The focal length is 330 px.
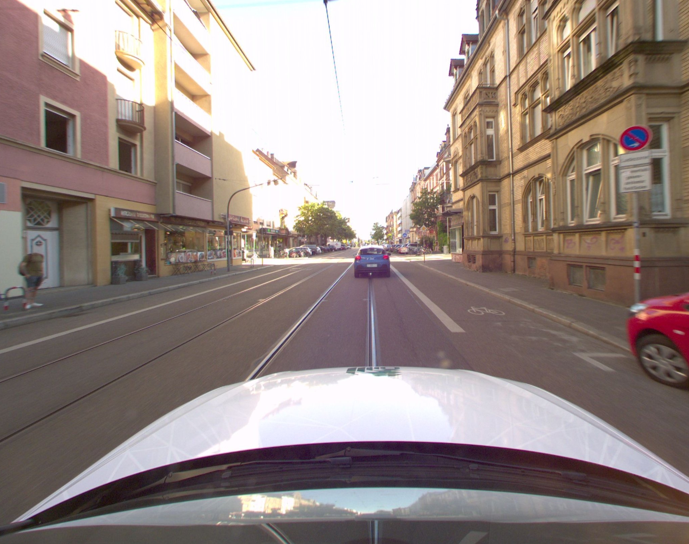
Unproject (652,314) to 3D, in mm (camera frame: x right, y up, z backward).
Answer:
(3497, -482, -3492)

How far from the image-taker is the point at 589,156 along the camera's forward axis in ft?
26.5

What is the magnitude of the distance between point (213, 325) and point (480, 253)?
13182 mm

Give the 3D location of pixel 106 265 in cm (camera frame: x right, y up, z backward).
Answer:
(-994, 33, -1459)

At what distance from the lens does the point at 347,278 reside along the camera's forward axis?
15082mm

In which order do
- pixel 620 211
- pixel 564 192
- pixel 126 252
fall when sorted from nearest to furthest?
pixel 620 211 → pixel 564 192 → pixel 126 252

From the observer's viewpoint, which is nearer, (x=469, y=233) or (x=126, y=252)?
(x=126, y=252)

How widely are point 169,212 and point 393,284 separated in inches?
499

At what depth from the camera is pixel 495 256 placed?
15641 mm

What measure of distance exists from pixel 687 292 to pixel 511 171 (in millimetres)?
12851

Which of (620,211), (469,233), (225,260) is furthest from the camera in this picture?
(225,260)

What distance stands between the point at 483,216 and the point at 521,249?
2656 millimetres

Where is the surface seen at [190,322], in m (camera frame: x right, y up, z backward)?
(-3.17, -1.00, -7.19)

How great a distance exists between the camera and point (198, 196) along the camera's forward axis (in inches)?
875

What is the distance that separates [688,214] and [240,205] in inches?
1026

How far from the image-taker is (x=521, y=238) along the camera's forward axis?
45.6 feet

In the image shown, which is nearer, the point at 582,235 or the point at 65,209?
the point at 582,235

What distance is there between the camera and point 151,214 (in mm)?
17002

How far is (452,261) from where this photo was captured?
2510cm

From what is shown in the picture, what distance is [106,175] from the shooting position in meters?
14.4

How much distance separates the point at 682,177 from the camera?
6220 millimetres

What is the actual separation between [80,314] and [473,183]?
1655cm

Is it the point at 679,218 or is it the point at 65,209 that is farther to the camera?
the point at 65,209
